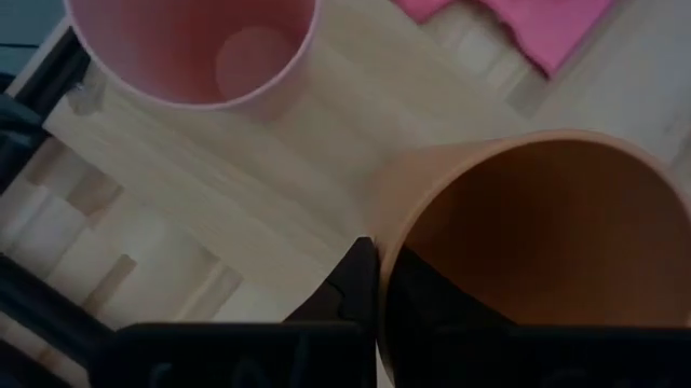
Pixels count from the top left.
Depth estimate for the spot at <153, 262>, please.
Estimated at 26.8 centimeters.
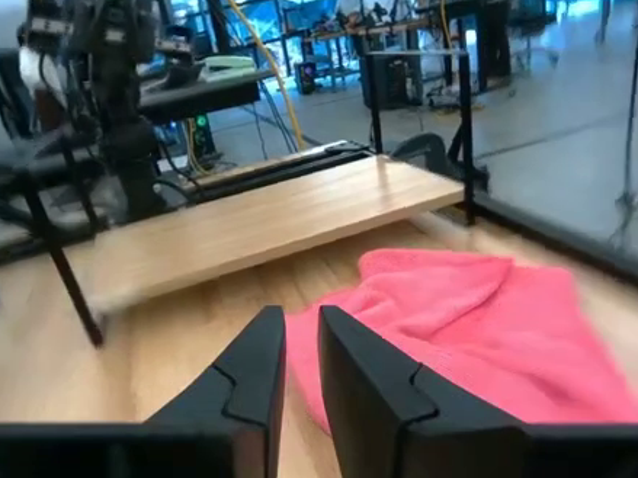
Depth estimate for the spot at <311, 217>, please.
Estimated at 51.4 centimeters.
